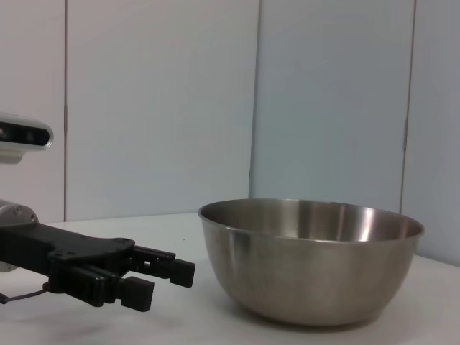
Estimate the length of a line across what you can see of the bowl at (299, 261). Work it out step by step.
Actual span ≈ 17.8 cm
Edges: (208, 254), (407, 271)
Span in the image = √((407 − 208)² + (271 − 254)²) = 200 px
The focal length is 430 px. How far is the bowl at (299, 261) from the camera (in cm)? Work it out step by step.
Distance from the camera = focal length × actual span ÷ span in the image = 430 × 17.8 ÷ 200 = 38.3 cm
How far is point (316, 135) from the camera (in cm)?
86.0
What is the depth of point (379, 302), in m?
0.38
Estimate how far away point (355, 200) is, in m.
0.79
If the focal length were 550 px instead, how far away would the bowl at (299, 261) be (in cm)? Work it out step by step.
Distance from the camera = focal length × actual span ÷ span in the image = 550 × 17.8 ÷ 200 = 49.0 cm
